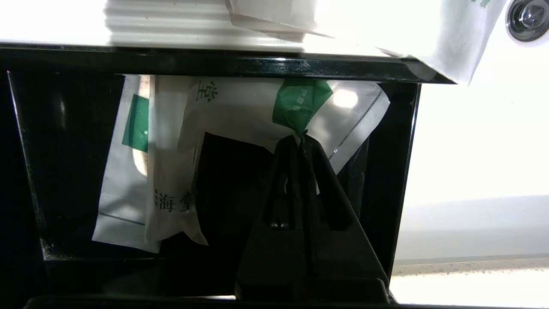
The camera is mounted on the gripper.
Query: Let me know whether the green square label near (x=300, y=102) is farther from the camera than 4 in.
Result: Yes.
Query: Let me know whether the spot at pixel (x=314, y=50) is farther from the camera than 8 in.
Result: No.
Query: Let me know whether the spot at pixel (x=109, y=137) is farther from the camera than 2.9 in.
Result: Yes.
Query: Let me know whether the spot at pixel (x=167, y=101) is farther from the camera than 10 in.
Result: No.
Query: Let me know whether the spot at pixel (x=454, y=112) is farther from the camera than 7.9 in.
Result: Yes.
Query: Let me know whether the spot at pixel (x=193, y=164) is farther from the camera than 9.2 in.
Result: No.
